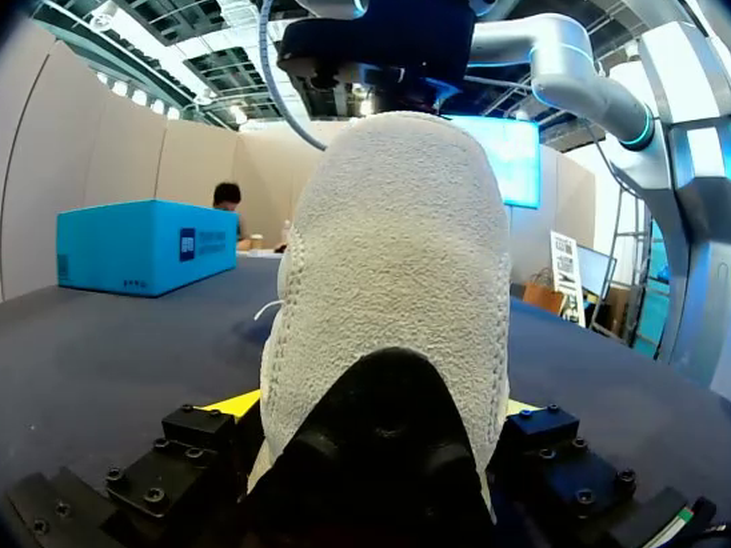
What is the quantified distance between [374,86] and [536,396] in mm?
242

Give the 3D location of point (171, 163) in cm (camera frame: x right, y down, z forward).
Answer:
(-167.8, -97.6, 188.3)

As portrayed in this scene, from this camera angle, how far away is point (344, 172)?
0.07m

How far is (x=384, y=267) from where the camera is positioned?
0.213 ft

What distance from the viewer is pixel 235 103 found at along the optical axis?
4.41 metres

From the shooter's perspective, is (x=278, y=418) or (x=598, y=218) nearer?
(x=278, y=418)

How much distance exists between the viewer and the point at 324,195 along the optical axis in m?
0.07

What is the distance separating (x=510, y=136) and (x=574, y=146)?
2.49 m

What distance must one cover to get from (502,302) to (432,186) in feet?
0.11

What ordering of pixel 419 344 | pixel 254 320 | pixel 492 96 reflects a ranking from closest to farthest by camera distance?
pixel 419 344, pixel 254 320, pixel 492 96

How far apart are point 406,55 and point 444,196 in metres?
0.12

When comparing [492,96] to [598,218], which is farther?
[492,96]

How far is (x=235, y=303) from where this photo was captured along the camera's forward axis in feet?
1.15

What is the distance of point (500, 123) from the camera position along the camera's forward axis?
163.3 cm

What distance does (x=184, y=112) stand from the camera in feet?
13.41

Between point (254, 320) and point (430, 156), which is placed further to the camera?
point (254, 320)

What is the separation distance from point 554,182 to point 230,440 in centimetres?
281.4

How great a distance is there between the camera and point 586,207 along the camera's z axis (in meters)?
2.22

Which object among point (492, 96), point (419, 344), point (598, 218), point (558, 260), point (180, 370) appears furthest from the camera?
point (492, 96)

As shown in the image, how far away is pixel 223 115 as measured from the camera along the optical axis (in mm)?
4530

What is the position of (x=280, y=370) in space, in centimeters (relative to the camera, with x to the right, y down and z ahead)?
(-2.1, 2.3, 6.3)

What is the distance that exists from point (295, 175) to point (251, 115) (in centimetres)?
377.5

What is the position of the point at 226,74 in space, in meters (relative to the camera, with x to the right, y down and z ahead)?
(-2.529, -3.647, 3.689)
